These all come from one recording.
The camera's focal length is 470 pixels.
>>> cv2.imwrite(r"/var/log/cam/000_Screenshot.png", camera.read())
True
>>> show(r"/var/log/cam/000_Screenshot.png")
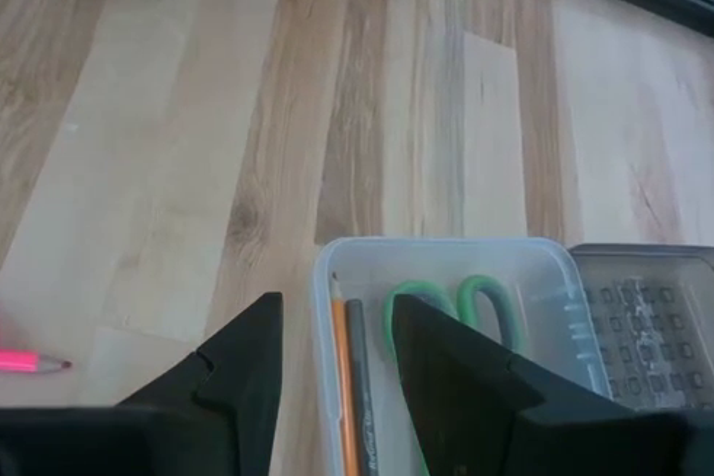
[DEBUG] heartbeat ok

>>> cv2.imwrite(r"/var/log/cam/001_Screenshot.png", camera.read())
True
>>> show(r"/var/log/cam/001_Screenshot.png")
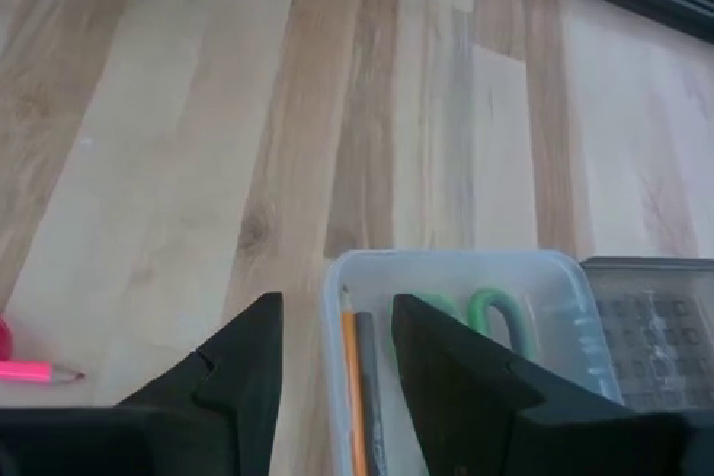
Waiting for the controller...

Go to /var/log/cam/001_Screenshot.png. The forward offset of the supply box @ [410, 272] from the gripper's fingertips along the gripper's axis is 0.107 m.
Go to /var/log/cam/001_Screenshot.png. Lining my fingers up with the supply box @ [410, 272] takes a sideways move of 0.043 m to the right.
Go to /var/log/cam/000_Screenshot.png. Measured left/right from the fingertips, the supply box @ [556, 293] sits 0.118 m to the right.
